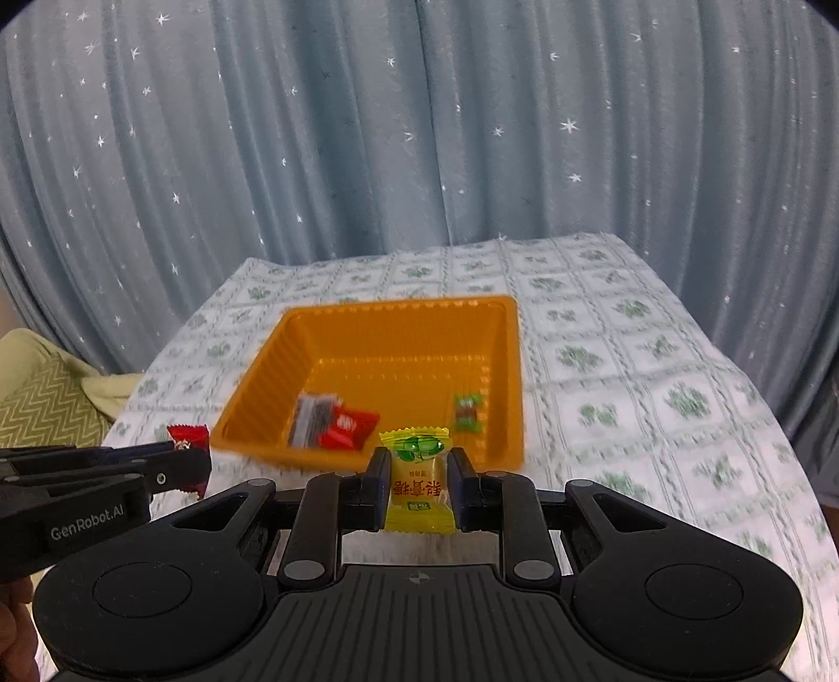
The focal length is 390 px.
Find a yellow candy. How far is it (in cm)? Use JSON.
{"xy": [420, 483], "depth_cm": 13.3}
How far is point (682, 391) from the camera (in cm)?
34.3
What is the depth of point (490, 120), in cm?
62.3
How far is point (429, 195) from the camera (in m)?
0.680
